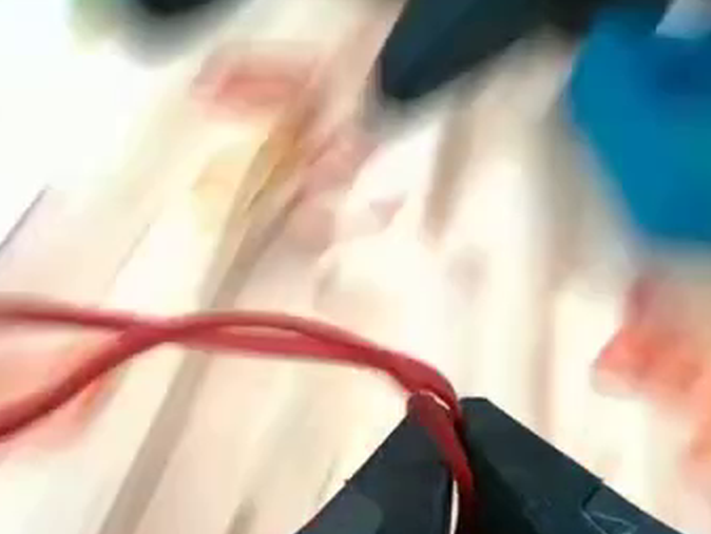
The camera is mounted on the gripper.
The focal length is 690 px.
Input: From where the camera sits, does pixel (x=220, y=520) lie nearer than pixel (x=197, y=336)? (Y/N)
Output: Y
Input: Pick the farther one: pixel (x=62, y=340) or pixel (x=619, y=55).
Output: pixel (x=619, y=55)
Input: Estimate depth: pixel (x=378, y=1). A rough figure will do.
Output: 22 inches
Input: What's the depth of pixel (x=106, y=340) in this frame? A rough figure will do.
Output: 12 inches
Input: what depth is pixel (x=450, y=463) at
A rough figure will do.
Output: 3 inches
Input: Distance, pixel (x=378, y=1) to pixel (x=106, y=340)? A rough figure will do.
Output: 15 inches
